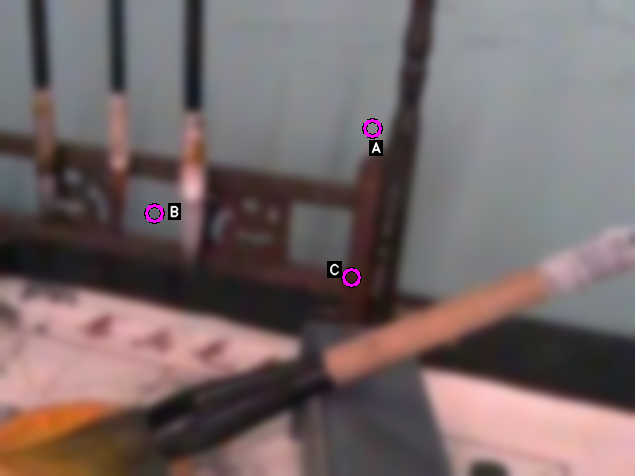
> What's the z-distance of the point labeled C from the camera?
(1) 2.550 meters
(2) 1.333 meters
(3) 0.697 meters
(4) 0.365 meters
4
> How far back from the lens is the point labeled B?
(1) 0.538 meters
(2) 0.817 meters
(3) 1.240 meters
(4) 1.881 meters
1
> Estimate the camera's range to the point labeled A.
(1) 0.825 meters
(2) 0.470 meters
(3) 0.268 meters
2
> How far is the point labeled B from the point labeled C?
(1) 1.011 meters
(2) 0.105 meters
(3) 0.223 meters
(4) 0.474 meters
3
